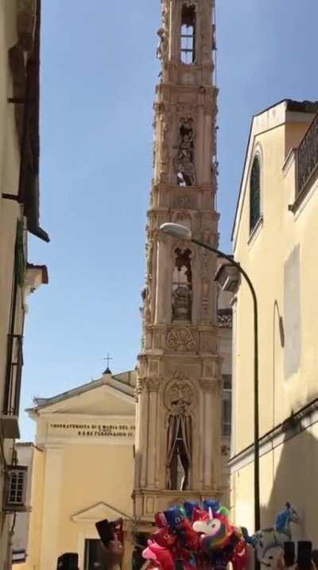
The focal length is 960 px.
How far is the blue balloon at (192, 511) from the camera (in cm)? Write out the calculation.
Endpoints: (191, 501), (191, 521)
True size ≈ 30.5 cm
Apparent size = 521 - 501 = 20 px
Distance = focal length · true size / apparent size = 960 · 30.5 / 20 = 1464.0 cm
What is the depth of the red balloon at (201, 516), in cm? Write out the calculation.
Endpoints: (193, 515), (210, 515)
True size ≈ 24.9 cm
Apparent size = 210 - 193 = 17 px
Distance = focal length · true size / apparent size = 960 · 24.9 / 17 = 1406.1 cm
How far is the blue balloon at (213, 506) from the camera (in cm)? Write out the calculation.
Endpoints: (203, 506), (220, 506)
True size ≈ 26.9 cm
Apparent size = 220 - 203 = 17 px
Distance = focal length · true size / apparent size = 960 · 26.9 / 17 = 1519.1 cm
